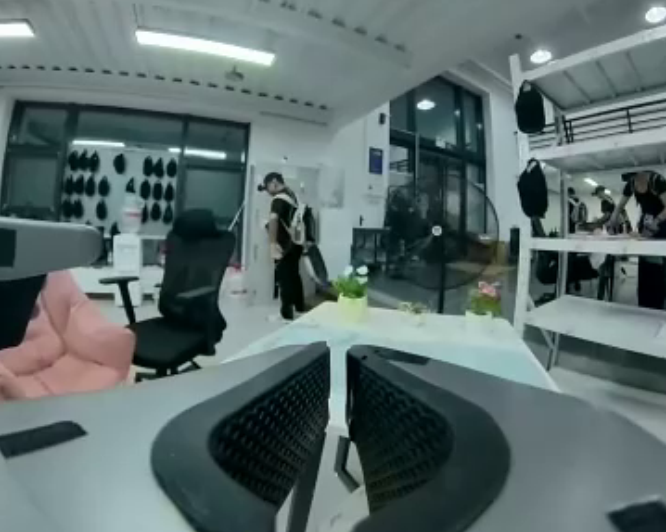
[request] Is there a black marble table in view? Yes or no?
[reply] No
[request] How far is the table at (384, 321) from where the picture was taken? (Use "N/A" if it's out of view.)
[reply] 0.95 m
